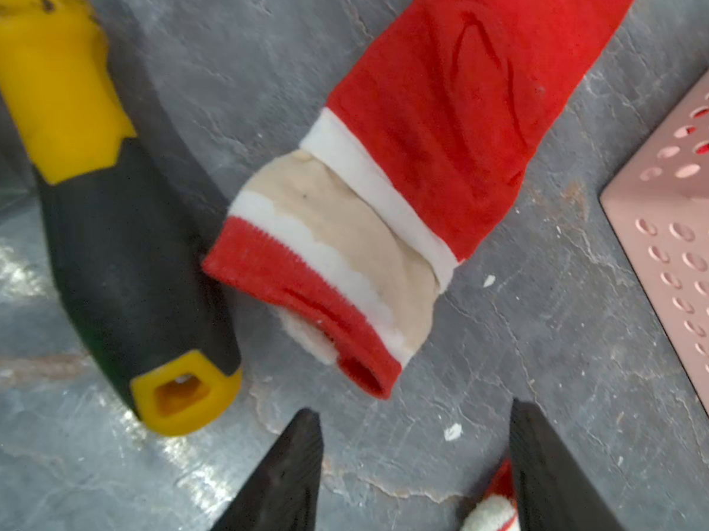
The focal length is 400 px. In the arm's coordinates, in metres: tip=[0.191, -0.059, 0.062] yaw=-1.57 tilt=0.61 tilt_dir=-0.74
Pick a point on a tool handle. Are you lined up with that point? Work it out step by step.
Tool handle: at (114, 207)
Going straight down, the gripper lands at: (371, 381)
Error right in the image ≈ -0.063 m
Error up in the image ≈ 0.051 m
Image right, in the arm's axes = (cos(yaw), sin(yaw)) = (cos(-1.57), sin(-1.57)) = (0.001, -1.000)
Image up, in the arm's axes = (-sin(yaw), cos(yaw)) = (1.000, 0.001)
Move = error right × image right + error up × image up = -0.063 × (0.001, -1.000) + 0.051 × (1.000, 0.001) = (0.051, 0.063) m
Target = tip + move = (0.191, -0.059) + (0.051, 0.063) = (0.242, 0.004) m
Length of the move = √(0.051² + 0.063²) = 0.081 m
Lined up (within 0.02 m)? 0.081 ≥ 0.02, so no
